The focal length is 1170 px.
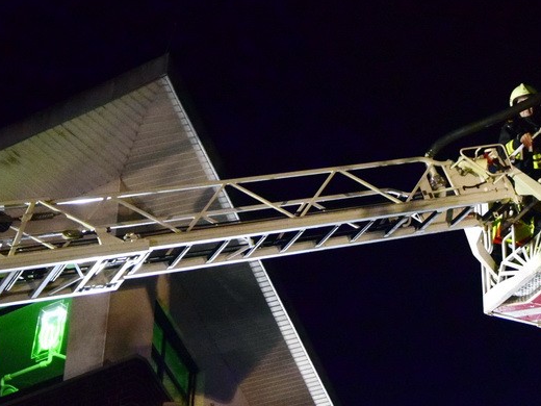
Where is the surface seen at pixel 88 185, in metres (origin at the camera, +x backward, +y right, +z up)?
(-14.92, -2.28, 0.21)

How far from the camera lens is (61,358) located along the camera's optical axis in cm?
1419

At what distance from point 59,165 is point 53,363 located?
2.39 m

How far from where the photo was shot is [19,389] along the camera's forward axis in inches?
562

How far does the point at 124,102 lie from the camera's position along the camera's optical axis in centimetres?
1323

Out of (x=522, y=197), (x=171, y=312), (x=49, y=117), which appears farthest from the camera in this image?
(x=171, y=312)

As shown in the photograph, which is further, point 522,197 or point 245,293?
point 245,293

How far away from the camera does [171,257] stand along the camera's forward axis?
11198mm

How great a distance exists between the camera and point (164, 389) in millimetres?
13862

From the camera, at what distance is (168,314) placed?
15453mm

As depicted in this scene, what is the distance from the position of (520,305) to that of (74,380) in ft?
17.8

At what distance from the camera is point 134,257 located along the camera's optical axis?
34.6ft

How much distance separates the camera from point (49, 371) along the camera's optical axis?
46.7 feet

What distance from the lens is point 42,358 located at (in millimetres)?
14324

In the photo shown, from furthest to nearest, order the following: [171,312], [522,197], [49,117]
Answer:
[171,312] → [49,117] → [522,197]

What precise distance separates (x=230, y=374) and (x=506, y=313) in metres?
7.44

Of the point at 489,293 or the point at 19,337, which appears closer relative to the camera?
the point at 489,293

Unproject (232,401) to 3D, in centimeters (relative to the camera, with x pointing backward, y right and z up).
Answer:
(-1795, -58, -304)

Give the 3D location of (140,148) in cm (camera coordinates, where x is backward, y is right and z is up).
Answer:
(-1428, -156, 66)

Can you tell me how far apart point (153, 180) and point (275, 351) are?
3.77 meters

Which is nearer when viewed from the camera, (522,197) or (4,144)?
(522,197)

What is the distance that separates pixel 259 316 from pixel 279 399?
2.69 m

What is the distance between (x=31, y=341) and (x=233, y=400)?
4.43 m
